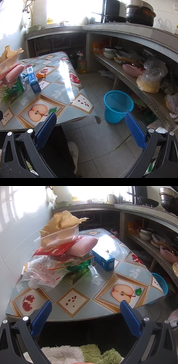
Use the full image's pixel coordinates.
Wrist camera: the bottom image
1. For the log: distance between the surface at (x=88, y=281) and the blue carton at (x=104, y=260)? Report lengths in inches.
approx 3.3 inches
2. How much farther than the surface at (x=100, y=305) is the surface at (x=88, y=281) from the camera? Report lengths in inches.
Estimated 2.4 inches.
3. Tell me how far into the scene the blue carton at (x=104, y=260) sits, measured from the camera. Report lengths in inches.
I'd estimate 10.5 inches.
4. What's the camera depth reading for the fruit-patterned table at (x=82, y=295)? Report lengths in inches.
8.8 inches from the camera.
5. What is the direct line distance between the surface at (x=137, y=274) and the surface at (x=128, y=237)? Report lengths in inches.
Close to 42.8 inches.
